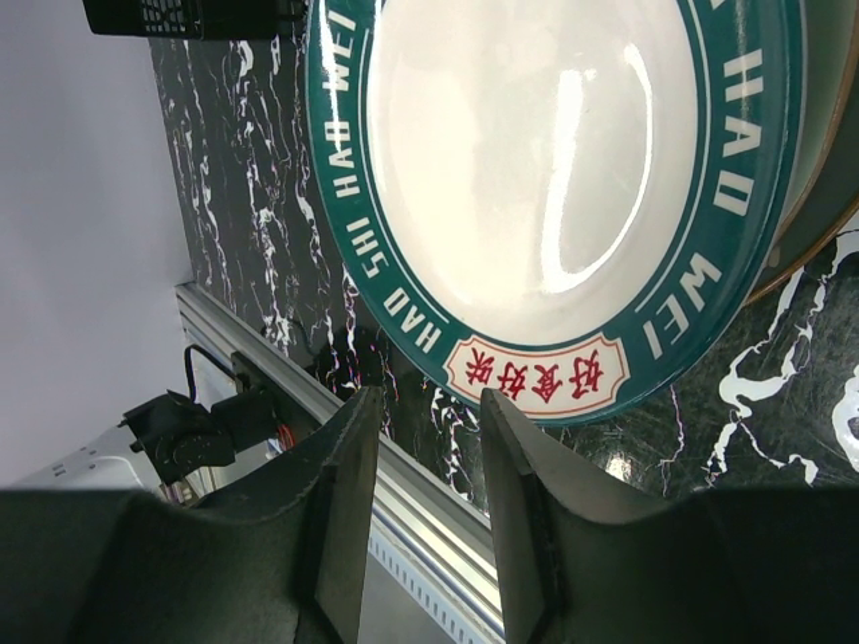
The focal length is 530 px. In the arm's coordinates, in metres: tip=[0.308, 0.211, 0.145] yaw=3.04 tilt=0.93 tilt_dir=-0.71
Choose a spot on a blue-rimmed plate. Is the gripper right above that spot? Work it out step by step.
Blue-rimmed plate: at (556, 175)
Spot straight below the gripper: (554, 338)
Error right in the picture ≈ -0.016 m
Error up in the picture ≈ 0.054 m
Picture right, in the arm's axes = (cos(yaw), sin(yaw)) = (cos(3.04), sin(3.04)) = (-0.995, 0.101)
Picture up, in the arm's axes = (-sin(yaw), cos(yaw)) = (-0.101, -0.995)
Move = error right × picture right + error up × picture up = -0.016 × (-0.995, 0.101) + 0.054 × (-0.101, -0.995) = (0.010, -0.055) m
New position = tip + move = (0.308, 0.211) + (0.010, -0.055) = (0.318, 0.156) m
Length of the move = √(0.010² + (-0.055)²) = 0.056 m
Lined up (within 0.02 m)? 0.056 ≥ 0.02, so no
